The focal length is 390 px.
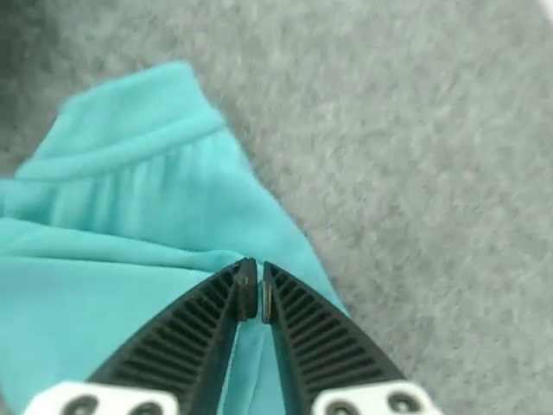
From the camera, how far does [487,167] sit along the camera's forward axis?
20.8 centimetres

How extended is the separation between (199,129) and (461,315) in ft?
0.515

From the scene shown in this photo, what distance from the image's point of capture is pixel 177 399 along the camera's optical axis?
0.251 ft

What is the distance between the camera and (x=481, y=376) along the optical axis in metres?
0.200

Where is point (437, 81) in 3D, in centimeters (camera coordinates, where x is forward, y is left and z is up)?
(20.2, -7.9, 6.5)

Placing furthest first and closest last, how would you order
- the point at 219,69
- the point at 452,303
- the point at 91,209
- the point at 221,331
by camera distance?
the point at 452,303
the point at 219,69
the point at 91,209
the point at 221,331

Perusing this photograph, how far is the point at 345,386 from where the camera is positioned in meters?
0.080

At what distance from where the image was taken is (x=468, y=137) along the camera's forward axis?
0.675ft

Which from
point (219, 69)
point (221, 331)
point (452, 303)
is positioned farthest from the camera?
point (452, 303)

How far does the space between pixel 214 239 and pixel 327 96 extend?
8.7cm

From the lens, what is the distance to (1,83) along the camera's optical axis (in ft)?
0.483

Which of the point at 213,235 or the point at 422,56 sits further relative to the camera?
the point at 422,56

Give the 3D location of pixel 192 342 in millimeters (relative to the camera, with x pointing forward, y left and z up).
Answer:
(92, 22, -32)

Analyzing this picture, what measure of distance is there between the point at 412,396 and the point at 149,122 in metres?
0.125

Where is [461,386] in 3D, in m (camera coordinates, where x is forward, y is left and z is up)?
(0.197, -0.089, -0.090)

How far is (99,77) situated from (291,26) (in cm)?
8.7

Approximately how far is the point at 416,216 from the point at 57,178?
15.7 centimetres

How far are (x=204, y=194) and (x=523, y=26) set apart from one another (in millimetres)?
205

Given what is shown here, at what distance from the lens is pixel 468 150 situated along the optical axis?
20.5cm

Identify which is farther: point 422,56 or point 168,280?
point 422,56

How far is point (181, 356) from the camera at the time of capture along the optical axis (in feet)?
0.289

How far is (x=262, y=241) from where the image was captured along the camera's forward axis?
0.154 m

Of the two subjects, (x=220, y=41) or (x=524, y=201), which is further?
(x=524, y=201)
